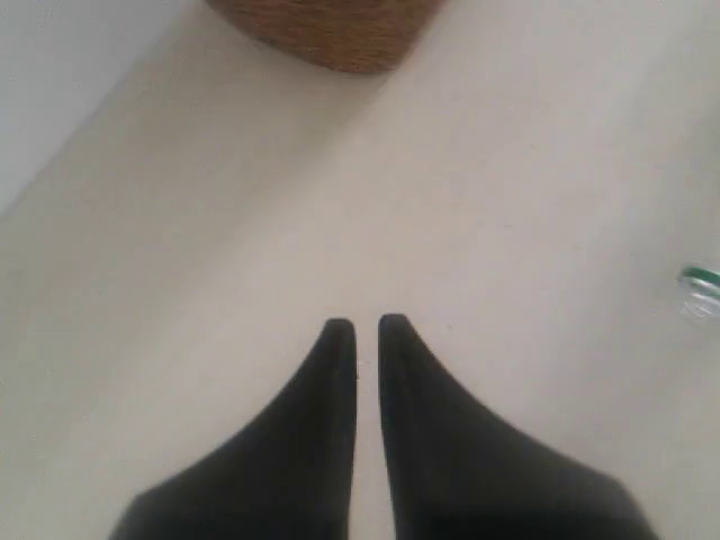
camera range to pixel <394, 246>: 0.362 metres
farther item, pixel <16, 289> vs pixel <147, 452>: pixel <16, 289>
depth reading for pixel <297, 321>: 0.369 metres
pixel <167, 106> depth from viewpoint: 0.478 metres
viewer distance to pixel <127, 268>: 0.435 metres
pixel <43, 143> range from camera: 0.482 metres
